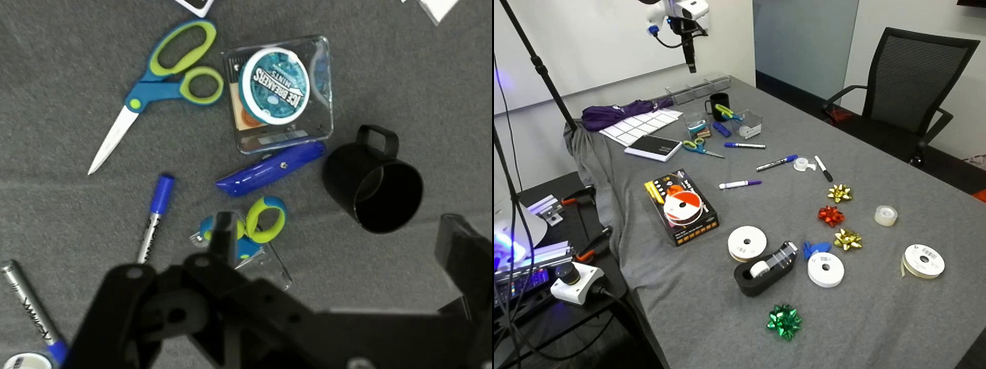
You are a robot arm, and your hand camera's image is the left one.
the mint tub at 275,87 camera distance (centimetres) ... 38.2
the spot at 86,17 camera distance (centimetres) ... 37.4
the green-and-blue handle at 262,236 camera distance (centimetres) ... 38.7
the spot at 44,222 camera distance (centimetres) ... 43.9
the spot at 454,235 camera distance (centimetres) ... 14.3
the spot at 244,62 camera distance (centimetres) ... 37.8
